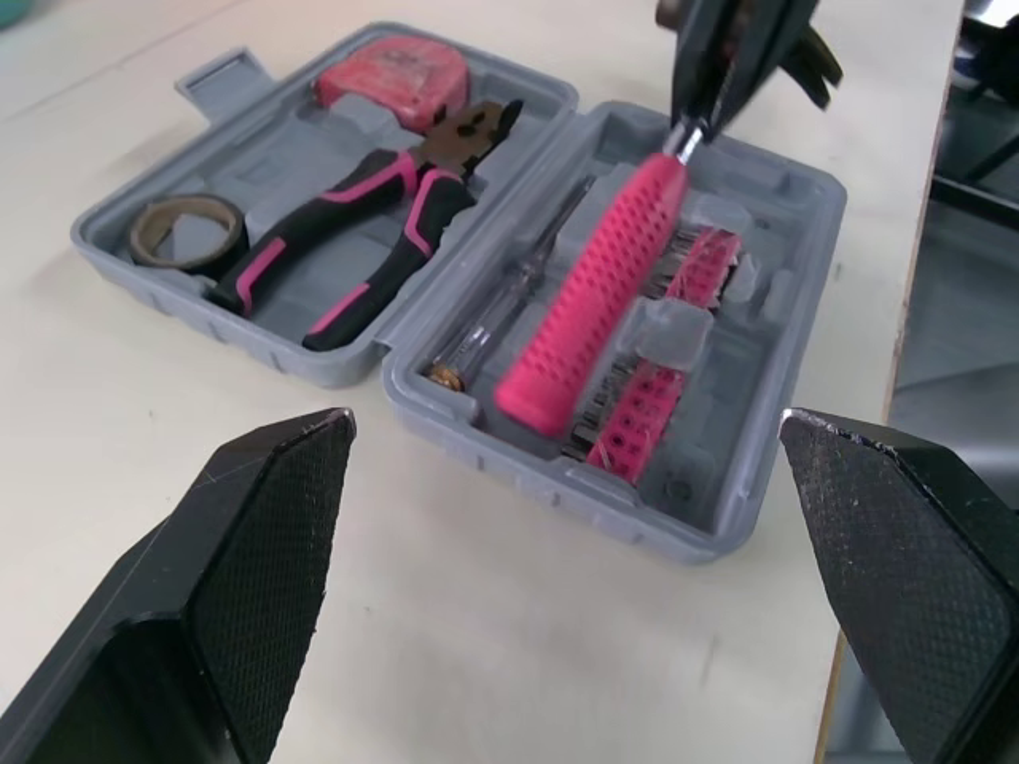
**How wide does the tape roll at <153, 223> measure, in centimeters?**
Approximately 4.3cm.

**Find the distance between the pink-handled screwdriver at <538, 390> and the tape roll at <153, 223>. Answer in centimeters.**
16.4cm or so.

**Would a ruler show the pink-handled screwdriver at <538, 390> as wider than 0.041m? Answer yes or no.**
No.

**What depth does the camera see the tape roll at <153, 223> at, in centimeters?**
Approximately 23.6cm.

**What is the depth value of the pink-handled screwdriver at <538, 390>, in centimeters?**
The pink-handled screwdriver at <538, 390> sits about 19.3cm away.

